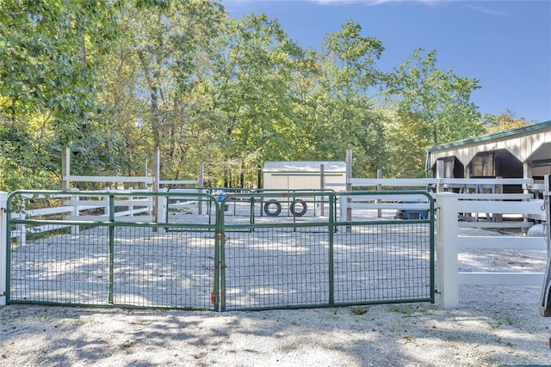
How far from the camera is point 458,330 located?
11.4 ft

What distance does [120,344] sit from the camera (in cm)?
318

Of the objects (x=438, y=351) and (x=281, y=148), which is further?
(x=281, y=148)

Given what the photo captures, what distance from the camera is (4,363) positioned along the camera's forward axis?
288cm

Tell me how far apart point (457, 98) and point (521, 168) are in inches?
827

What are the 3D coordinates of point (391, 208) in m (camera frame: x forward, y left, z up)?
(10.92, -3.17, -0.68)

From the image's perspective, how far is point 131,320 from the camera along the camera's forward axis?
3.73m

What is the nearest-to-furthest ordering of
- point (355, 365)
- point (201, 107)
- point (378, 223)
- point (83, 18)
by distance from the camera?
1. point (355, 365)
2. point (378, 223)
3. point (83, 18)
4. point (201, 107)

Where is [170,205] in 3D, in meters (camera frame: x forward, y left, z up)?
(11.48, 3.03, -0.64)

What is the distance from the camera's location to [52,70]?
20.9 ft

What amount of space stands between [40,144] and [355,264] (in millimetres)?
8460

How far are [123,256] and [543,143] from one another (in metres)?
9.73

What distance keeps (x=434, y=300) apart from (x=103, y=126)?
37.7 ft

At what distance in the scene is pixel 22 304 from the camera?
413cm

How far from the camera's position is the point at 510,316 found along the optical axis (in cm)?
384

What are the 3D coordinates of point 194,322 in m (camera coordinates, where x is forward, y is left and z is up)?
(3.65, 0.74, -1.28)

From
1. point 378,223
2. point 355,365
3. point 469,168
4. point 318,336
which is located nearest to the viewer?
point 355,365

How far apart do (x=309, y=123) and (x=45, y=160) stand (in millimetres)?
23677

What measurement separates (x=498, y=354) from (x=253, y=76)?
25969mm

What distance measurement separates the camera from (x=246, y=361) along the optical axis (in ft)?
9.52

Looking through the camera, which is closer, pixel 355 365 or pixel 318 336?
pixel 355 365

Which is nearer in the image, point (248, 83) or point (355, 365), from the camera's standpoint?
point (355, 365)

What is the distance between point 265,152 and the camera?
27969 millimetres
